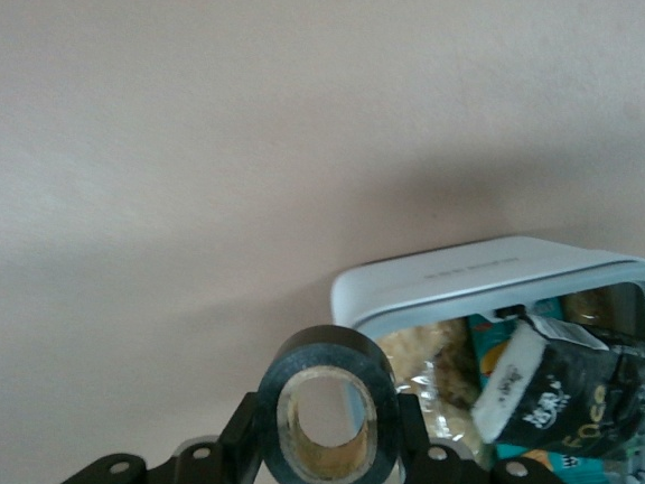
Before I pick it up, is the black packet at (567, 389) wider than 10 centimetres? Return a boolean.

false

Depth-wise, the dark tape roll at (328, 415) or the black packet at (567, 389): which comes first?

the black packet

Estimate, in the real 3D scene, the distance from the black packet at (567, 389) to the dark tape roll at (328, 415). Use cm.

17.2 centimetres

